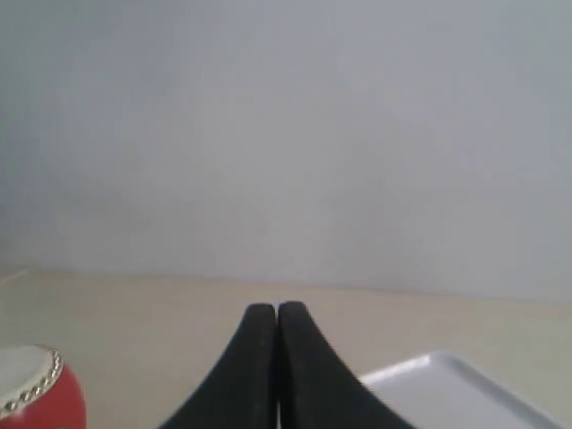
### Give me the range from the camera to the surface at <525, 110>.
586 mm

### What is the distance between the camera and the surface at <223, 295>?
782 mm

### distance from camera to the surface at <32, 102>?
851 mm

